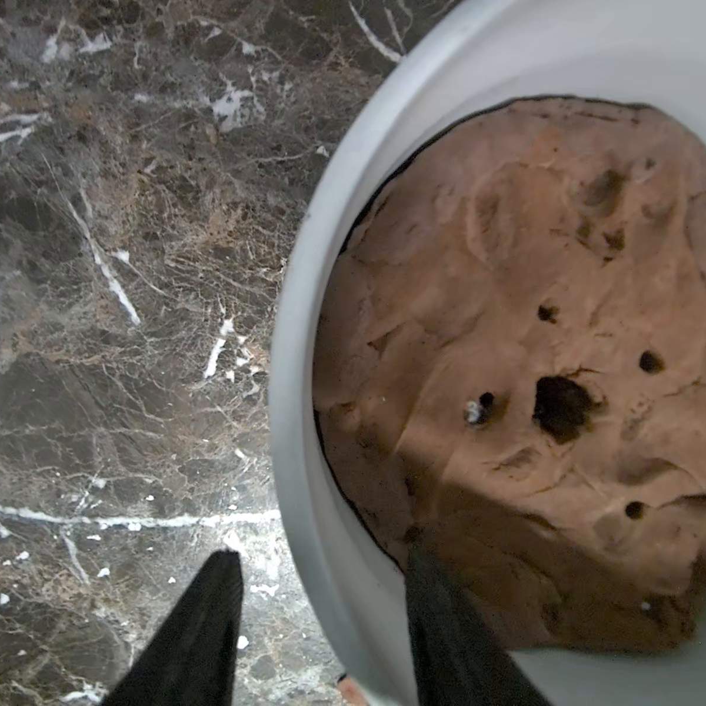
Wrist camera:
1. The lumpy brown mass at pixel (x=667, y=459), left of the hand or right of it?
right
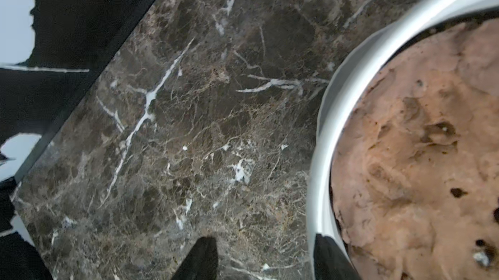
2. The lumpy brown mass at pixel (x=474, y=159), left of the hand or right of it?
right
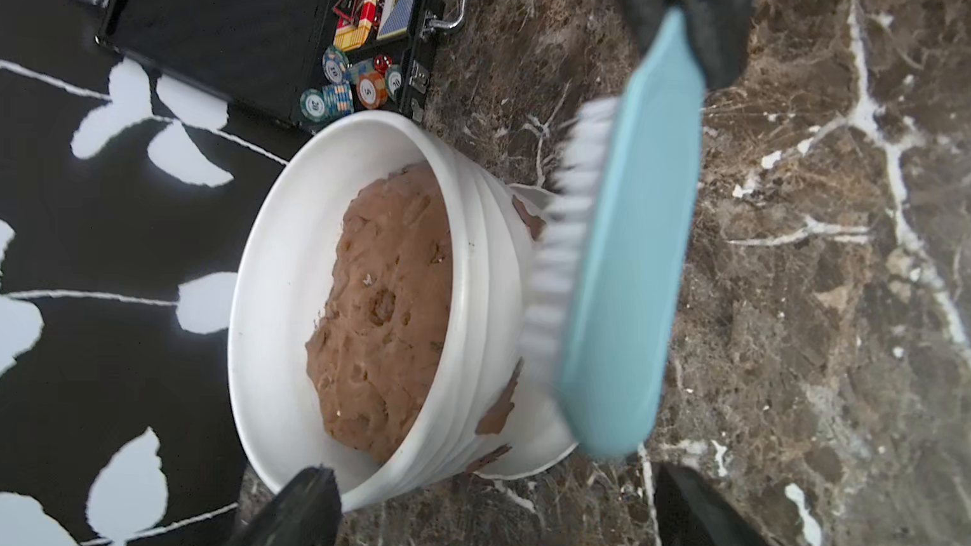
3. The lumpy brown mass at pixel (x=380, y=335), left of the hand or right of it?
left
